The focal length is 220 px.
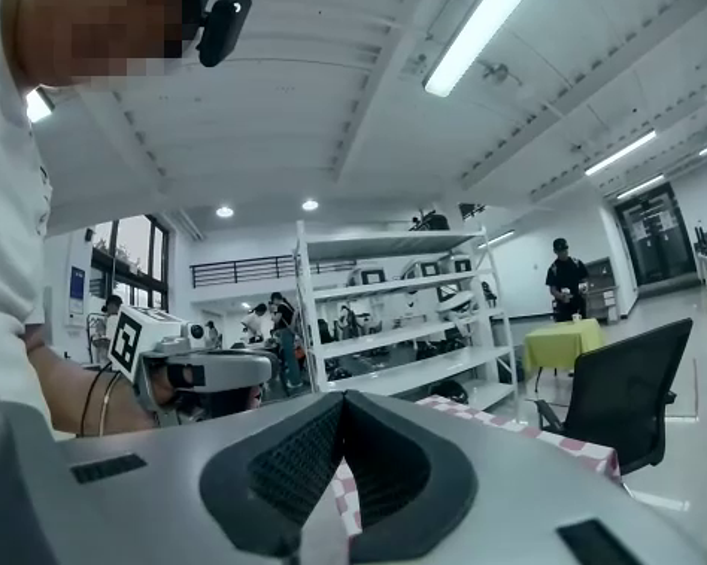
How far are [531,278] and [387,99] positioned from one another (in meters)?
5.513

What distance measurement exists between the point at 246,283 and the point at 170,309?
2.664m

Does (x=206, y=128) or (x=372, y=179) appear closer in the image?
(x=206, y=128)

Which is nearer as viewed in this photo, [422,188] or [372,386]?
[372,386]

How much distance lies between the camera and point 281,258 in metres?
7.874

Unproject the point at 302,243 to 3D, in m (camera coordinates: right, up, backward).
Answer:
(-0.384, 0.291, -1.643)

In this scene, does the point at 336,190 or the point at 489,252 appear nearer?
the point at 489,252

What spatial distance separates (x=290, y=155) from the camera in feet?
6.971

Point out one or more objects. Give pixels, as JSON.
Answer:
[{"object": "dark chair", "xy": [627, 385]}]

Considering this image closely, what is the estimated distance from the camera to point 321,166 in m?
2.393

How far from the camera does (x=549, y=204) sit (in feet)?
13.230

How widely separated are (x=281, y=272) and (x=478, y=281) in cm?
665.7

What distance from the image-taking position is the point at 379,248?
222.1 cm

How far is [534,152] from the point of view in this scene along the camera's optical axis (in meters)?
2.484

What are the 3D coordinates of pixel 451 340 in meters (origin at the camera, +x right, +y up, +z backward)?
(1.263, -0.750, -2.751)

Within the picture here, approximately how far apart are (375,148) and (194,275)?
7679 millimetres

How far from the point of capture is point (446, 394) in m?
2.005

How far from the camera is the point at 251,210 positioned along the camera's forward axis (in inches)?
254.14
